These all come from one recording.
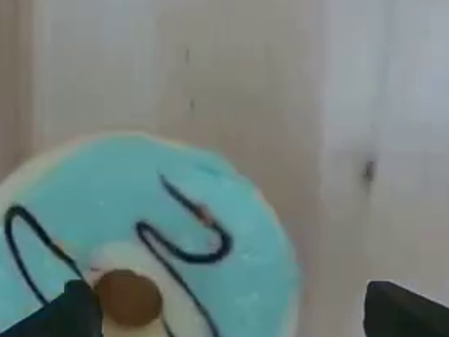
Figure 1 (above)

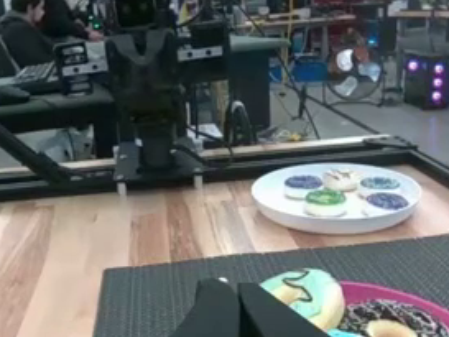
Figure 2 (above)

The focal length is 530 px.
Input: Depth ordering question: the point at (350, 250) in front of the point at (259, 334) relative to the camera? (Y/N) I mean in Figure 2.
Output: N
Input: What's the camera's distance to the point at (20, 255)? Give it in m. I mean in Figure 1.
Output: 0.115 m, roughly.
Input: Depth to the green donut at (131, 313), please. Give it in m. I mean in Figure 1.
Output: Depth: 0.119 m.
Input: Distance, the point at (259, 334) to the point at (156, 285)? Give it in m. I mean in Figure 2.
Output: roughly 0.415 m
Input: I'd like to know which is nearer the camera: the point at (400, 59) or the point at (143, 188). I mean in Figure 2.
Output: The nearer one is the point at (143, 188).
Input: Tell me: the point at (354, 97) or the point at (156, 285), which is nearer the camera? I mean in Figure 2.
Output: the point at (156, 285)
